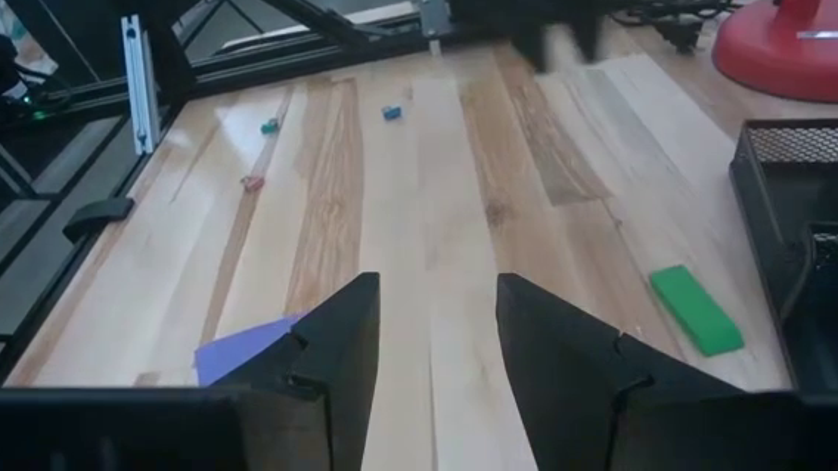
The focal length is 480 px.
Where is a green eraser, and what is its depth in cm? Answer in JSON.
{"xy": [708, 325], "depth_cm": 22.8}
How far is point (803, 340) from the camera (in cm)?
21.4
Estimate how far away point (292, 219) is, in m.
0.37
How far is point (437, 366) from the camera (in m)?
0.25
